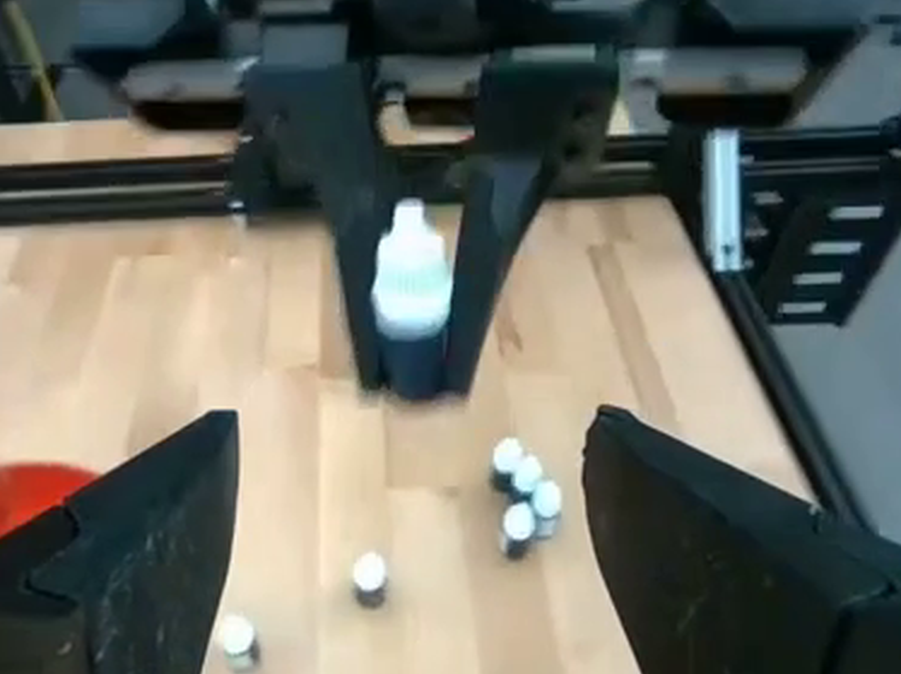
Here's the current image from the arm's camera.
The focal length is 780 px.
shift to point the jaws at the small bottle at (519, 516) (inches; use signs: + is right and up): 4, -9
end effector tip to the cap at (369, 571) distance (inches): 15
end effector to the small bottle at (519, 516) axial (inches): 12
